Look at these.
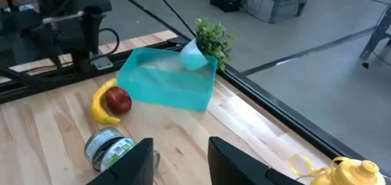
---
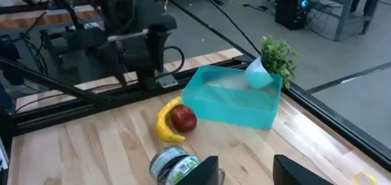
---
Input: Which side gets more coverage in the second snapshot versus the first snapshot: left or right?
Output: left
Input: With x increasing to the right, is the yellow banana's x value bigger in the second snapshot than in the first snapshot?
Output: yes
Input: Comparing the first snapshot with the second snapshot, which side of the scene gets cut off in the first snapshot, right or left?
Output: left
